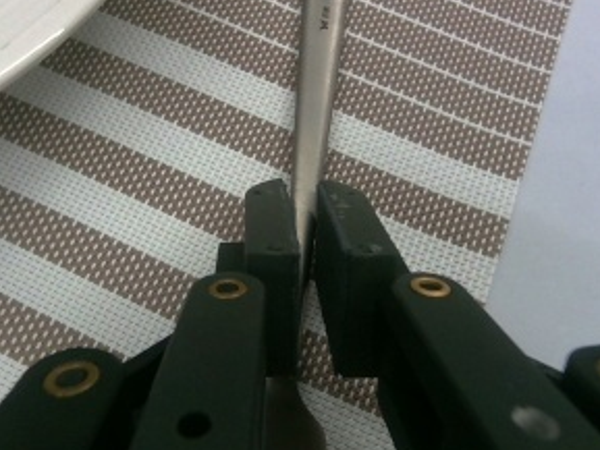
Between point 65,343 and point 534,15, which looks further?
point 534,15

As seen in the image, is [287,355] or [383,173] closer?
[287,355]

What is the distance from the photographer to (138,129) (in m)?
0.115

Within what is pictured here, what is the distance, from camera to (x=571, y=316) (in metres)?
0.114

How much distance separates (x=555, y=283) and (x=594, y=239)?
0.056 feet

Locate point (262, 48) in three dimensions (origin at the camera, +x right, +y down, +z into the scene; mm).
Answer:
(-11, -49, 126)

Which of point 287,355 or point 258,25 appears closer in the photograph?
point 287,355

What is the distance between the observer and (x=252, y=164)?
11.6cm

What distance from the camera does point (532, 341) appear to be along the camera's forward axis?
0.363 feet

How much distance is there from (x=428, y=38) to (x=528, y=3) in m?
0.035

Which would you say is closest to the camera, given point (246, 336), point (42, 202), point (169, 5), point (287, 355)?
point (246, 336)

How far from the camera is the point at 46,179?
0.108 m

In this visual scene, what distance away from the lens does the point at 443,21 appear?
136 millimetres

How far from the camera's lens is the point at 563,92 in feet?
0.438

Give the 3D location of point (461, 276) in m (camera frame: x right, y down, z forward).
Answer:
(0.039, 0.013, 0.113)

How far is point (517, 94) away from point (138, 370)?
12.2 cm

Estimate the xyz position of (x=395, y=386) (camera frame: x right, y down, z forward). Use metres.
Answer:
(0.015, 0.026, 0.074)

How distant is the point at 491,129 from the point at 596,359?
80mm

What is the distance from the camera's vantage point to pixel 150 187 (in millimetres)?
110

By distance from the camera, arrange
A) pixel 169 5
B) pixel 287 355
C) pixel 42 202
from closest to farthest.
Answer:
pixel 287 355 < pixel 42 202 < pixel 169 5

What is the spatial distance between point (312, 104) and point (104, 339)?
0.248ft

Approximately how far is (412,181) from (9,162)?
4.05 inches

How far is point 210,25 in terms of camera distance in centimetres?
12.7
